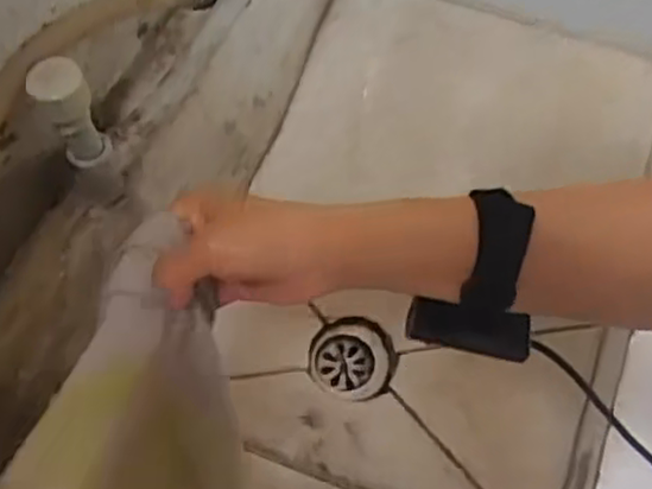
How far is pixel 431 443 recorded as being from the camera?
0.707 metres

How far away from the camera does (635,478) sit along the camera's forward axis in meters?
0.570

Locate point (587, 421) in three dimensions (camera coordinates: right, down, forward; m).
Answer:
(0.210, 0.143, 0.655)

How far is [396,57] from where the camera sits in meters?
0.890

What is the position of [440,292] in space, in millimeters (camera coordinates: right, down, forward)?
(62, 26, 438)

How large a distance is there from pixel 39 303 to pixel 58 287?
0.018 metres

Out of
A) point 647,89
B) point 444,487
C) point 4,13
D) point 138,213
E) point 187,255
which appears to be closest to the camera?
point 187,255

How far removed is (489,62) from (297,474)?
48.3 cm

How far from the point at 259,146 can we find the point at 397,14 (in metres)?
0.227

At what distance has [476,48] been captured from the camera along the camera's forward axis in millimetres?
878

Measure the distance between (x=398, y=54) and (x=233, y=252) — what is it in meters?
0.543

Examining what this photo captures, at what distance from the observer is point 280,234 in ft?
1.352

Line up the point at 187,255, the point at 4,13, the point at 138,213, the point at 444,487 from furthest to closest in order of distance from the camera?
1. the point at 444,487
2. the point at 138,213
3. the point at 4,13
4. the point at 187,255

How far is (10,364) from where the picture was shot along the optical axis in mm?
554

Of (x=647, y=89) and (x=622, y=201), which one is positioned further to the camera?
(x=647, y=89)

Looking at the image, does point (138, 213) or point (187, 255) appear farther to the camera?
point (138, 213)

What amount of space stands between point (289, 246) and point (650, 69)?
590 mm

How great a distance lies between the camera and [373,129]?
885 millimetres

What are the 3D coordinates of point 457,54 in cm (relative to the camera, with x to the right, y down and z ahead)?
(14.4, -20.9, 88.3)

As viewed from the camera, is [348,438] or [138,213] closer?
[138,213]

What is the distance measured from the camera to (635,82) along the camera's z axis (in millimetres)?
856

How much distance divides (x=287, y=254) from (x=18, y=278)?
230mm

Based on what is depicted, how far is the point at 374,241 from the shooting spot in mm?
422
